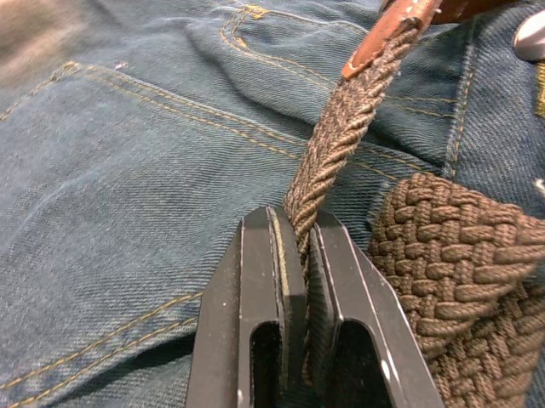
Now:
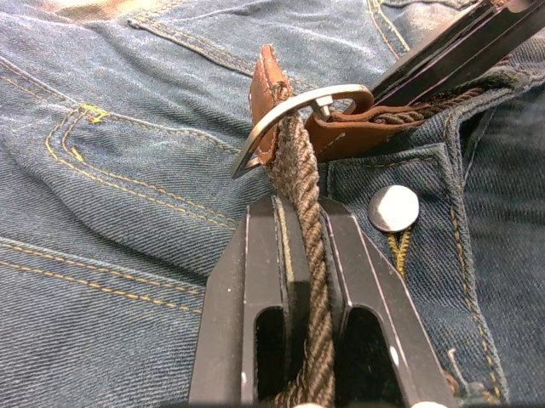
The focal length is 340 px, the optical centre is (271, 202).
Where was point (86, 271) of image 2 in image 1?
[238, 124]
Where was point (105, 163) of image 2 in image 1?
[264, 49]
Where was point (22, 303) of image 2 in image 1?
[192, 138]
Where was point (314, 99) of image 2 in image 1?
moved
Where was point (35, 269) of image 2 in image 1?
[201, 119]
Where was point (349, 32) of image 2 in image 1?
out of view
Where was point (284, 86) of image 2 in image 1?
moved
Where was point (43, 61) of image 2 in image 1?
out of view
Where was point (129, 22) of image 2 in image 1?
out of view
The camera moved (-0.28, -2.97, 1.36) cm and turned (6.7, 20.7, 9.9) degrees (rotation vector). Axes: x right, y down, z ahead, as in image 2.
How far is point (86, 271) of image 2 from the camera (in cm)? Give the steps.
In image 1: (238, 124)
Lens distortion: small
Corrected for the turn = (238, 124) rotated by (-6.7, -20.7, -9.9) degrees = (95, 177)
Shift in y = 177 - 271 = -94 px
Pixels from centre = 177 - 202 = -25 px
Depth = (focal length * move down - pixels from centre * move ahead) / shift = (340 * (-2.97) - (-25) * 1.36) / (-94) = (-1009.8 - (-34)) / (-94) = -975.8 / (-94) = 10.4 cm
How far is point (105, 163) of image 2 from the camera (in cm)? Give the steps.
In image 1: (264, 49)
Lens distortion: small
Corrected for the turn = (264, 49) rotated by (-6.7, -20.7, -9.9) degrees = (113, 98)
Shift in y = 98 - 163 = -65 px
Pixels from centre = 98 - 202 = -104 px
Depth = (focal length * move down - pixels from centre * move ahead) / shift = (340 * (-2.97) - (-104) * 1.36) / (-65) = (-1009.8 - (-141.44)) / (-65) = -868.36 / (-65) = 13.4 cm
